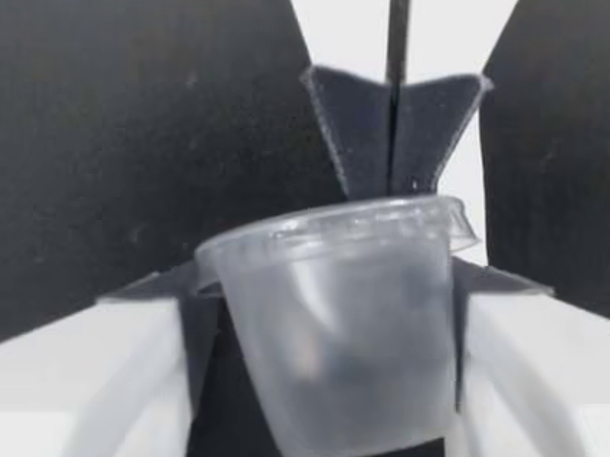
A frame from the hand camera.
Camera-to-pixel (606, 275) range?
145mm

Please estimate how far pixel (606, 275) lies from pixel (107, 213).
80mm

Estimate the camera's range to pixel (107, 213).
146mm

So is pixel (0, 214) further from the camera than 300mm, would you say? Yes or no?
no

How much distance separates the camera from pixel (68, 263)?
145mm

